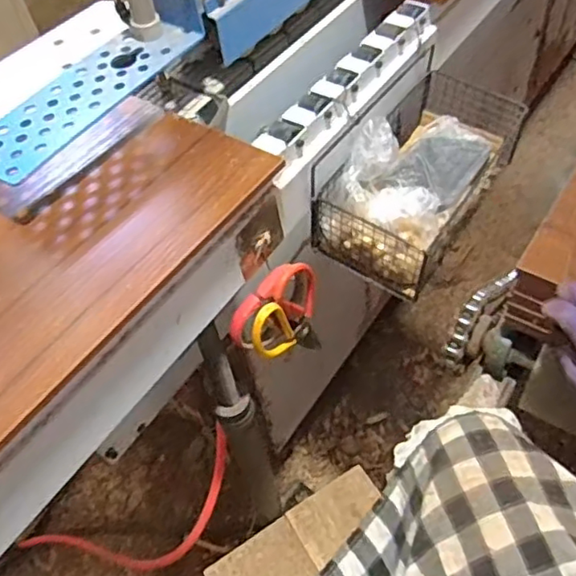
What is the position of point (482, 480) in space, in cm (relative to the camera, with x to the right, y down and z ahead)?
(17.9, 17.4, 57.0)

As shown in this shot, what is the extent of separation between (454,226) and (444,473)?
0.839 ft

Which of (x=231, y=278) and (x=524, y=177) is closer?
(x=231, y=278)

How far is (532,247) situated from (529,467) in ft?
0.728

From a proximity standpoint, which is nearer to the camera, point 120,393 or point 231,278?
point 120,393

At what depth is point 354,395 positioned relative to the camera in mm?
1465

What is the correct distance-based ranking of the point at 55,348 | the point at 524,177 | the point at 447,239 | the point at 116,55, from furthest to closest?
the point at 524,177, the point at 447,239, the point at 116,55, the point at 55,348

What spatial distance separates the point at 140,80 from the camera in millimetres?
556

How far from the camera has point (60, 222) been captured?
54.8 cm

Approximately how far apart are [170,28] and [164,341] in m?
0.301

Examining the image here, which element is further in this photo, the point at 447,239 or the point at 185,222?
the point at 447,239

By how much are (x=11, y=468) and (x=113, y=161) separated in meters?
0.293

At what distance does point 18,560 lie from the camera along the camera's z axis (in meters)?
1.316

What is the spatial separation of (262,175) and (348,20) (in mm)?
352

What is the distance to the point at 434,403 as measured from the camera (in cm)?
142.0

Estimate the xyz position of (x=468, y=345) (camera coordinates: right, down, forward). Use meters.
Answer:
(0.218, 0.067, 0.737)

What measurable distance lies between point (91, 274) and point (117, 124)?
167mm

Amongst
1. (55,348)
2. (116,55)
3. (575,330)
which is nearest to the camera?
(55,348)

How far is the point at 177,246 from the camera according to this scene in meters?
0.505

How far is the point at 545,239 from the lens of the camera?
25.06 inches

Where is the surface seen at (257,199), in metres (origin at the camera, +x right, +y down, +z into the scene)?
(-0.027, -0.082, 0.567)

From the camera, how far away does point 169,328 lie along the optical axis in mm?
534

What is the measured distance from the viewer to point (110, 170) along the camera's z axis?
597 mm
